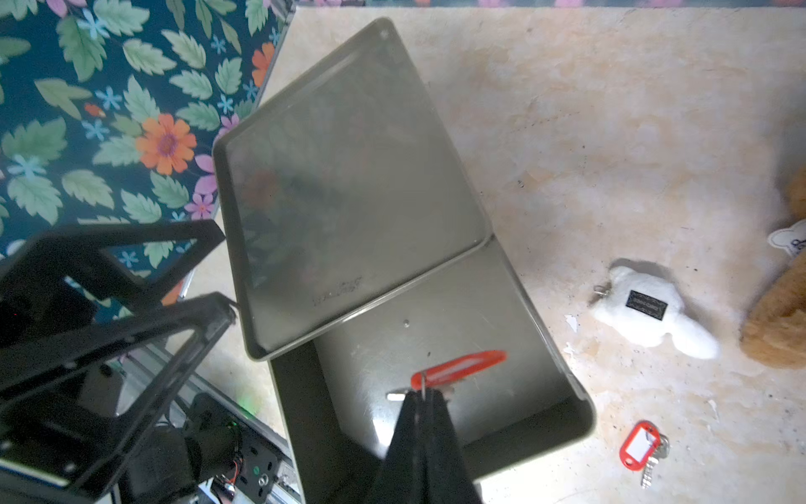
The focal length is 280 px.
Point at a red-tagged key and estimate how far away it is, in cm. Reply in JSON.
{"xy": [458, 363], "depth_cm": 22.5}
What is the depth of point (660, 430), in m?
0.293
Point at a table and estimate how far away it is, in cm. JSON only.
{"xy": [611, 108], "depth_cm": 36.6}
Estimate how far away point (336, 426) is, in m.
0.243
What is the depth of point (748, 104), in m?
0.321
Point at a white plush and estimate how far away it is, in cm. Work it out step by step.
Pixel: (649, 311)
Opposite edges: (650, 346), (671, 283)
Size in pixels = √((671 - 650)² + (346 - 283)²) = 66 px
Physical size ≈ 6.4 cm
Depth = focal length × physical size / size in pixels = 280 × 6.4 / 66 = 27.2 cm
